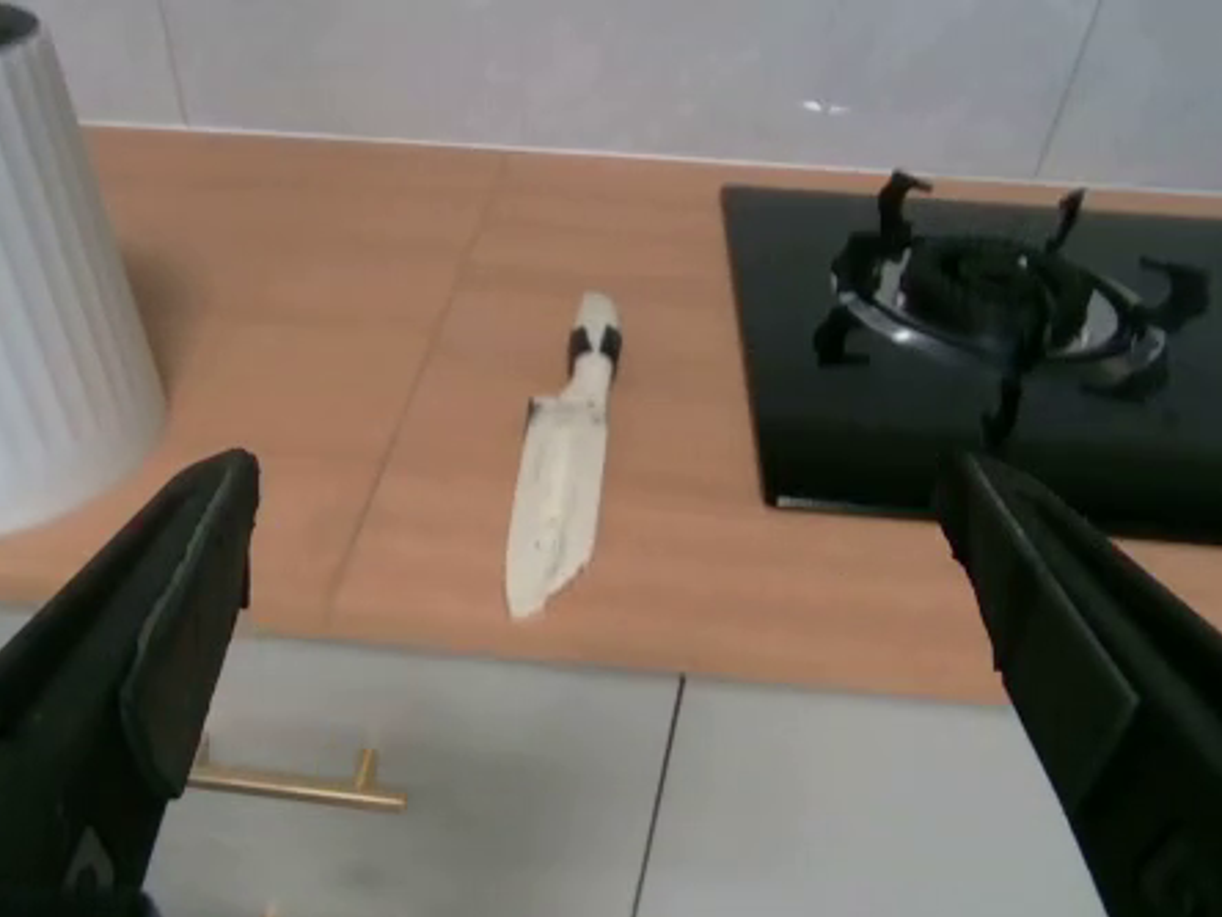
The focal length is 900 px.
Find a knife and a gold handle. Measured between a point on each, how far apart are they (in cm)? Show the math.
Knife: at (554, 519), depth ~ 41.6 cm
Gold handle: at (359, 794), depth ~ 46.6 cm
Offset in the image plane ~ 17.6 cm
Depth offset = 46.6 - 41.6 = 5.0 cm
Total distance = sqrt(offset in the image plane**2 + depth offset**2) = sqrt(17.6**2 + 5.0**2) = 18.3 cm
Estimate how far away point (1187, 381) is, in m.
0.554
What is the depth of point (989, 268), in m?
0.618
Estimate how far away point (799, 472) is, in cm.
46.5
